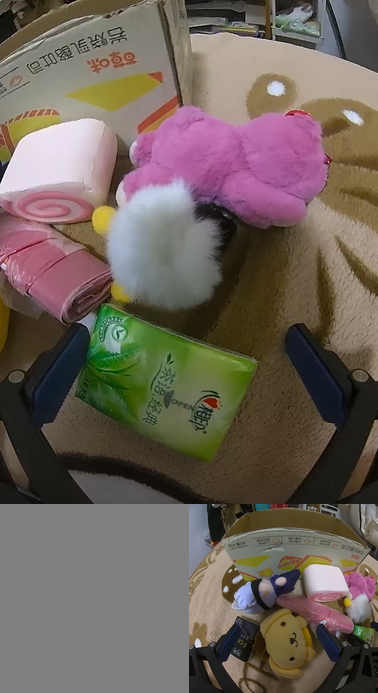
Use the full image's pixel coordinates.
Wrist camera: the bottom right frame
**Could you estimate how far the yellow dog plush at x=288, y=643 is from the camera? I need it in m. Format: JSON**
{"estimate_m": 0.097}

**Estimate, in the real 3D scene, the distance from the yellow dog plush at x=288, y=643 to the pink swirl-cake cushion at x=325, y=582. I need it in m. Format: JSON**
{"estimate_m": 0.098}

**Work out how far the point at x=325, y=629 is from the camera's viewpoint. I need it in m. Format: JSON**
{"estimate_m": 0.093}

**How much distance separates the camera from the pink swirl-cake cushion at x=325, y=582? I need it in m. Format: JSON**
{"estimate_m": 0.122}

